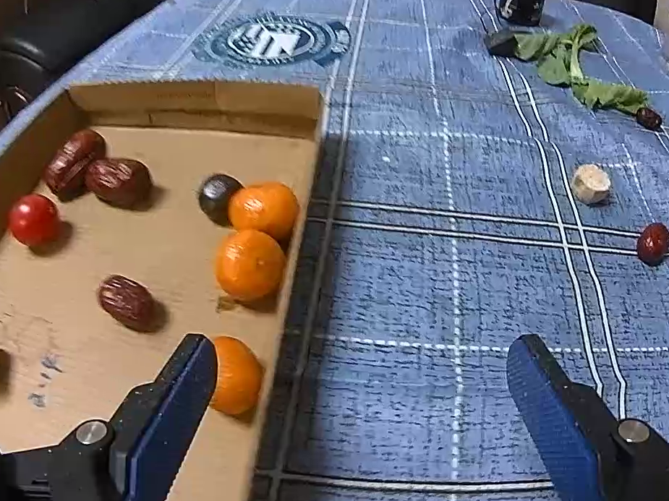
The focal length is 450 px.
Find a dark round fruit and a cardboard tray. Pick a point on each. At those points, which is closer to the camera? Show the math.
Dark round fruit: pixel (214, 194), depth ≈ 23.2 cm
Cardboard tray: pixel (69, 364), depth ≈ 16.8 cm
Comparison: 16.8 < 23.2
Closer: cardboard tray
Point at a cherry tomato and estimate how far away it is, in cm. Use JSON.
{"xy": [33, 220], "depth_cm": 19.8}
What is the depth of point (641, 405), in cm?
17.8
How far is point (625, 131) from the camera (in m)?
0.344
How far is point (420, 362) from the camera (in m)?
0.194
